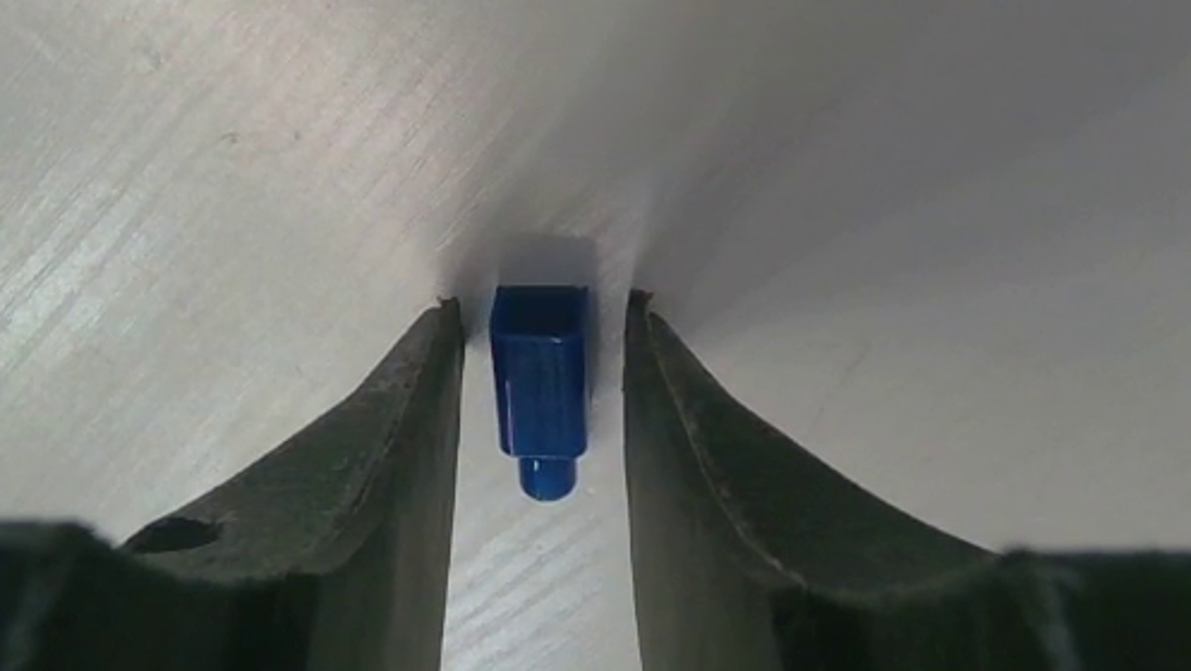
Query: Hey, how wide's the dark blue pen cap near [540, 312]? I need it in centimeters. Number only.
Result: 1.3
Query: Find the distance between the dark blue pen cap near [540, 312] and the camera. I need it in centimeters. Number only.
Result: 14.5
